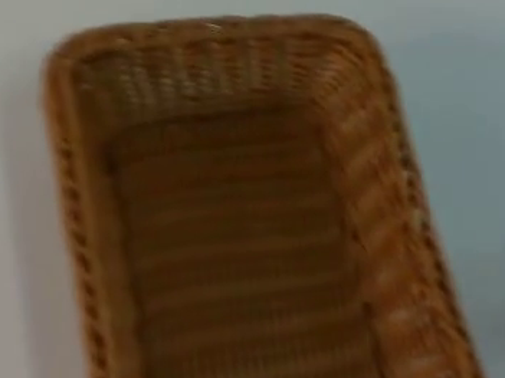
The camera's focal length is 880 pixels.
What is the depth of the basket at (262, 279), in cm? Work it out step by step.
Real span ≈ 18.3 cm
Edge pixels: (82, 319), (445, 268)
Span in the image = √((445 - 82)² + (319 - 268)²) = 367 px
Distance from the camera = focal length · real span / span in the image = 880 · 18.3 / 367 = 43.9 cm
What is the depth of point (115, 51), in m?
0.47
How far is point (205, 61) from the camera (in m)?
0.49
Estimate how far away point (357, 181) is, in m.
0.51
